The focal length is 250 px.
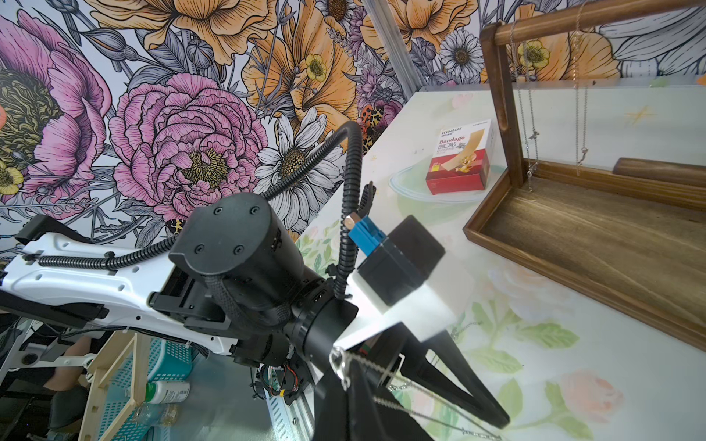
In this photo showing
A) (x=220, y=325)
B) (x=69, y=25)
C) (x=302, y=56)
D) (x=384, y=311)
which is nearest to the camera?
(x=384, y=311)

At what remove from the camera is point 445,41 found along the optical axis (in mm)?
622

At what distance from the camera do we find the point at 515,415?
0.297m

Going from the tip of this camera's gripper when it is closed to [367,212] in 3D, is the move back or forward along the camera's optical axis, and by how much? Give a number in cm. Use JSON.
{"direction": "forward", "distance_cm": 5.2}

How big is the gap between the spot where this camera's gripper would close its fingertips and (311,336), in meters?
0.099

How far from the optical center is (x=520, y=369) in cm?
31.4

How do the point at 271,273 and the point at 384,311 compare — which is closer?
the point at 384,311

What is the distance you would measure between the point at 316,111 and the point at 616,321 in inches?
28.15

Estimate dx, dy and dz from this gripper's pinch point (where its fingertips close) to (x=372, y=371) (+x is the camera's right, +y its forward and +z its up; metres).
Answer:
(0.015, 0.058, -0.031)

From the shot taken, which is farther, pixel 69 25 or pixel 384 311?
pixel 69 25

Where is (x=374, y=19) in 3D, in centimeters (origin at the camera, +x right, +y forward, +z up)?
(7.7, 68.7, 54.8)

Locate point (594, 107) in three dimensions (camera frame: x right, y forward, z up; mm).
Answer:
(423, 421, 196)

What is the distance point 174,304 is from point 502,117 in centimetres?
43.9

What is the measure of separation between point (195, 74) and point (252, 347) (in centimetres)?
55.3

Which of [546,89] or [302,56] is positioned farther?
[302,56]

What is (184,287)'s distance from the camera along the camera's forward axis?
0.227m

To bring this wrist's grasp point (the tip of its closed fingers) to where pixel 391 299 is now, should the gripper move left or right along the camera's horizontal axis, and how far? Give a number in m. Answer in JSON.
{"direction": "right", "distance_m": 0.021}

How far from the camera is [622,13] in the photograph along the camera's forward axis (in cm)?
19.7

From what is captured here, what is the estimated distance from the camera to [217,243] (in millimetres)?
157

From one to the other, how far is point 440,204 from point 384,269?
1.441ft

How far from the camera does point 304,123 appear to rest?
705 millimetres

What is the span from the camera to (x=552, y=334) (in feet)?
1.026

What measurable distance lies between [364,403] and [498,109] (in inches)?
15.22

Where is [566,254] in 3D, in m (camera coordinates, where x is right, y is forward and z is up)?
(0.305, 0.341, -0.030)

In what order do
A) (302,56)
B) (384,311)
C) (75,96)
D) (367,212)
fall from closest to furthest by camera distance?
1. (384,311)
2. (367,212)
3. (75,96)
4. (302,56)

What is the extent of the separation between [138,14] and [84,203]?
376 mm

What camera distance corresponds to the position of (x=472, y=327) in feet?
1.213
